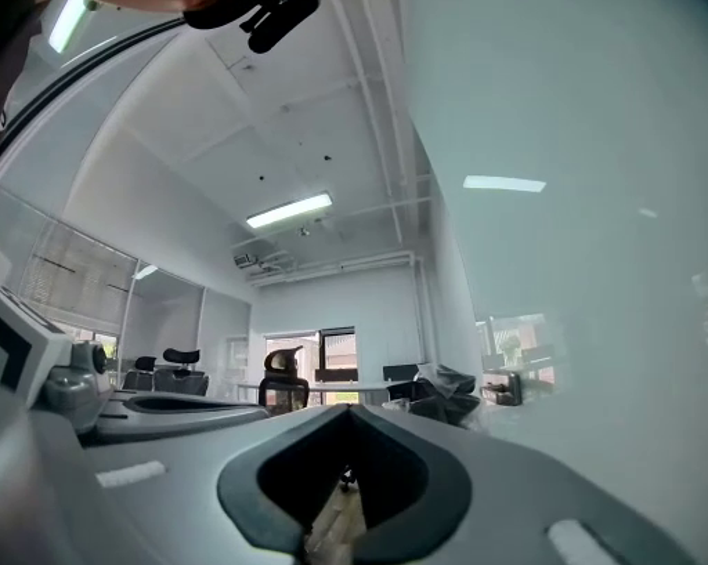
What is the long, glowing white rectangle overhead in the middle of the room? It is a ceiling light.
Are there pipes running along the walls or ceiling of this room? Yes, white pipes run along the ceiling and the far wall.
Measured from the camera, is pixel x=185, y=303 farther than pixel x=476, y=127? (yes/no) yes
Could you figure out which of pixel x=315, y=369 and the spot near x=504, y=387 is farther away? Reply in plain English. The more distant is pixel x=315, y=369.
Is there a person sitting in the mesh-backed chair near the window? No, that chair is empty.
